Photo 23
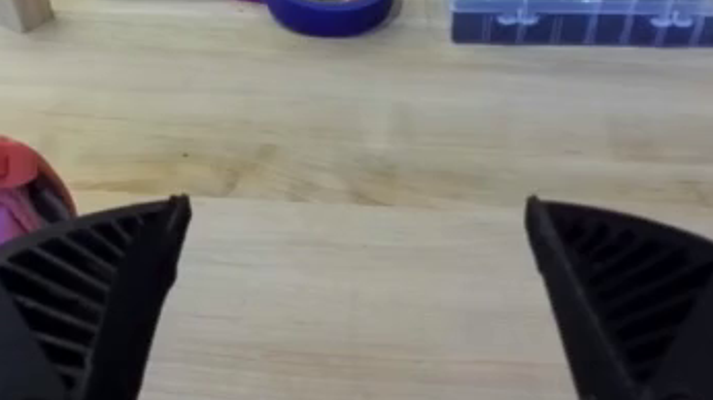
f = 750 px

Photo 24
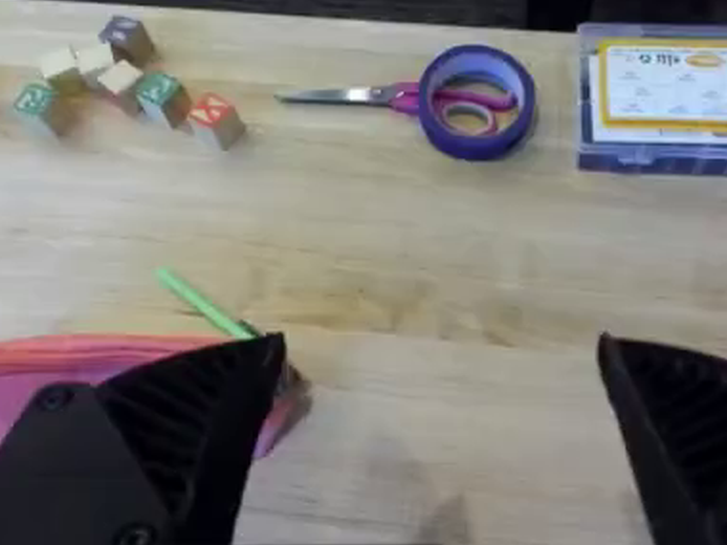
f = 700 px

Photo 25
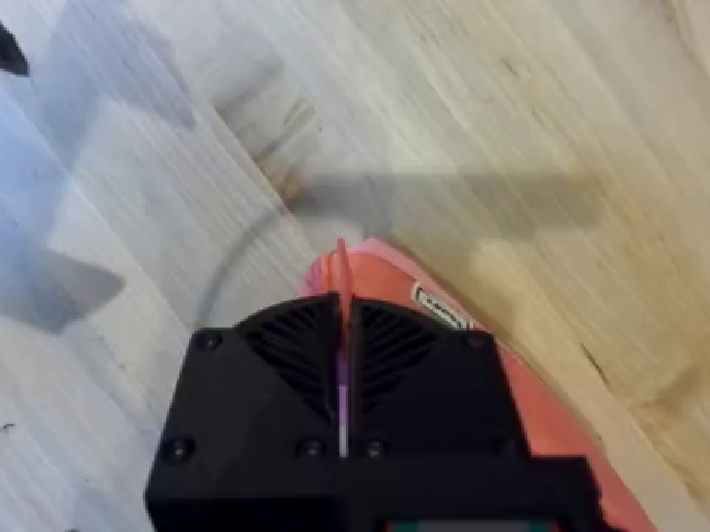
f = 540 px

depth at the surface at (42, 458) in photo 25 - 33.2 centimeters
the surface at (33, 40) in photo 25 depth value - 30.2 centimeters
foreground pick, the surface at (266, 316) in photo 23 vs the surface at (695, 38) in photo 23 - the surface at (266, 316) in photo 23
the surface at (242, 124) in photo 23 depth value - 45.0 centimeters
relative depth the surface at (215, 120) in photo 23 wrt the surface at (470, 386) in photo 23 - 12.5 centimeters
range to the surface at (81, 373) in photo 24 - 44.3 centimeters
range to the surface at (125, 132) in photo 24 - 63.6 centimeters
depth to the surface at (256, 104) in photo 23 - 46.6 centimeters
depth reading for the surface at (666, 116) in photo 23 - 46.3 centimeters
